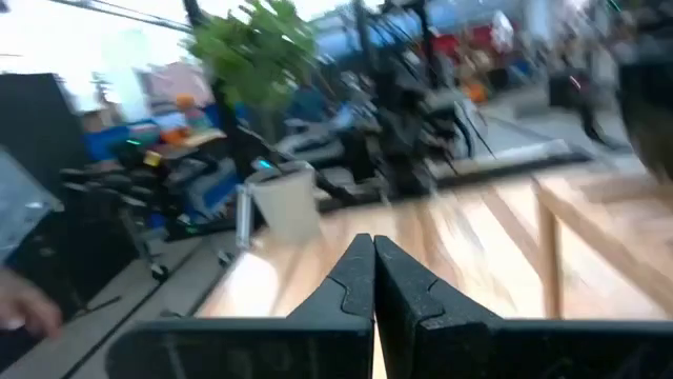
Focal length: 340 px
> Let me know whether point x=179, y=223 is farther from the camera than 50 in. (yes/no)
no
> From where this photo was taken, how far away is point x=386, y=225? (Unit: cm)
The depth is 67.1 cm.
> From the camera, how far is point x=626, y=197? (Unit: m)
The depth is 0.196 m.
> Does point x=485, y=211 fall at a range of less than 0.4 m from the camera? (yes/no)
no
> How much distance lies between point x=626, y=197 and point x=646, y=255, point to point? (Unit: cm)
About 5.5 cm, straight-line.
